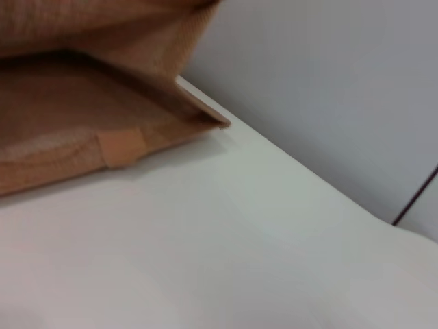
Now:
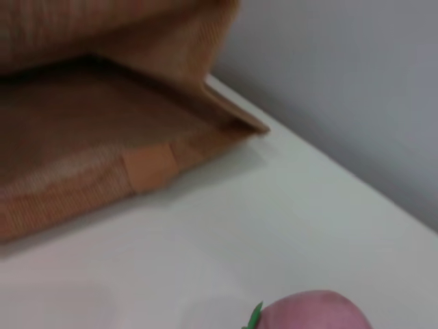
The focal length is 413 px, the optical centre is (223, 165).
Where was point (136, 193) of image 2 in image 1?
[108, 168]
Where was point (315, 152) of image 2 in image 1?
[270, 146]
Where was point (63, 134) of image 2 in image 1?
[41, 114]
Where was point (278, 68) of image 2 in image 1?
[241, 71]
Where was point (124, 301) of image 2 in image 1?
[96, 254]
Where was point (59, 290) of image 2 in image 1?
[36, 242]
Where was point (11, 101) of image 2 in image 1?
out of view
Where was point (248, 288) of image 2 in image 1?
[206, 249]
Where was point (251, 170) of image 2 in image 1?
[213, 156]
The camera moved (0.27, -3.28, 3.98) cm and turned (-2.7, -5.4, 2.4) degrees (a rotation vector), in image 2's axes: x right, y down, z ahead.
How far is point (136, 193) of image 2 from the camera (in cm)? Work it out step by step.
Same point in image 1: (108, 168)
Lens distortion: small
With the camera's turn undone = (108, 168) rotated by (2.7, 5.4, -2.4) degrees = (149, 153)
Parallax in y = 153 - 193 = -40 px
Pixels from centre = 153 - 165 = -12 px
Depth = (focal length · move down - pixels from centre · move ahead) / parallax = (413 · (-3.28) - (-12) · 3.98) / (-40) = (-1354.64 - (-47.76)) / (-40) = -1306.88 / (-40) = 32.7 cm
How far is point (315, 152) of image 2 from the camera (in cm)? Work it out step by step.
Same point in image 1: (270, 146)
Lens distortion: small
With the camera's turn undone = (270, 146) rotated by (2.7, 5.4, -2.4) degrees = (309, 123)
Parallax in y = 123 - 152 = -29 px
Pixels from centre = 123 - 165 = -42 px
Depth = (focal length · move down - pixels from centre · move ahead) / parallax = (413 · (-3.28) - (-42) · 3.98) / (-29) = (-1354.64 - (-167.16)) / (-29) = -1187.48 / (-29) = 40.9 cm
